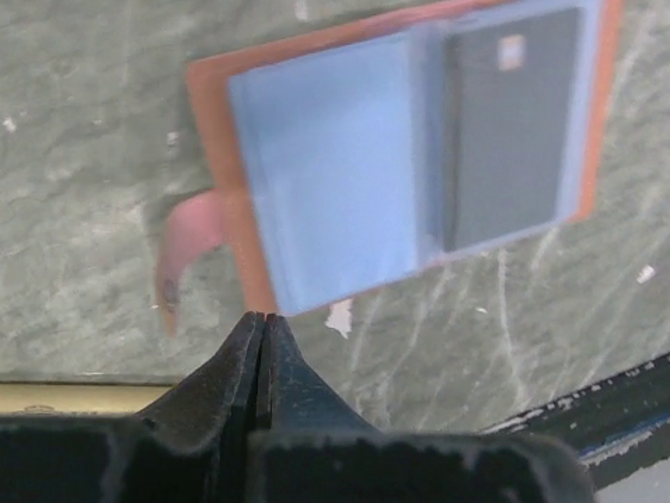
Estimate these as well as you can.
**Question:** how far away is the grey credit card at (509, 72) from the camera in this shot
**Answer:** Depth: 7.9 inches.

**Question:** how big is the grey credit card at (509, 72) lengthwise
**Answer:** Around 3.3 inches, longest side.

